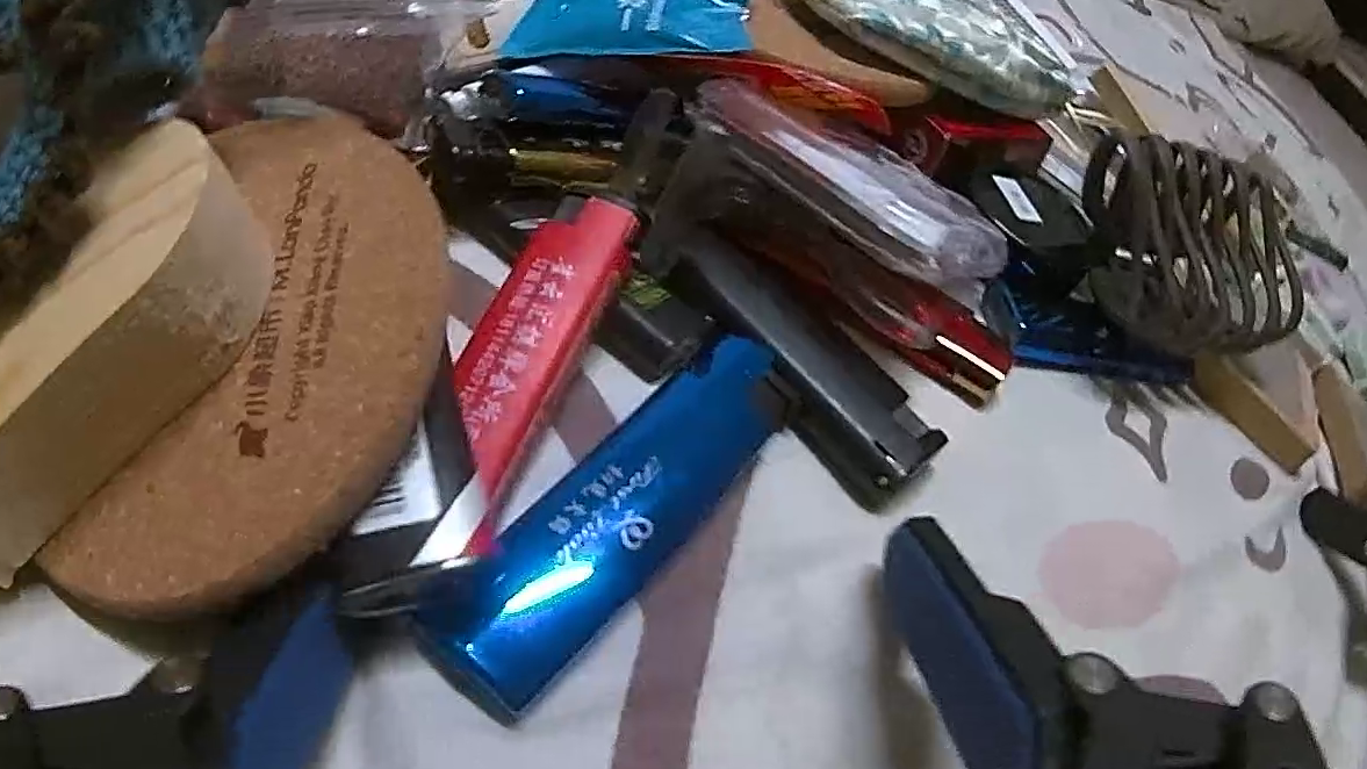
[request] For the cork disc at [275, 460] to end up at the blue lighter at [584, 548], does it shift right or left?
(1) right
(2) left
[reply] (1)
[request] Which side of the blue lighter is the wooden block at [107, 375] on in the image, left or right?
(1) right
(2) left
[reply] (2)
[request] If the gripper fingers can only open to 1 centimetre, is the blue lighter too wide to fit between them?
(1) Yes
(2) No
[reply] (1)
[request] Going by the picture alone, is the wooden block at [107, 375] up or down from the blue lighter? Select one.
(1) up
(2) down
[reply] (1)
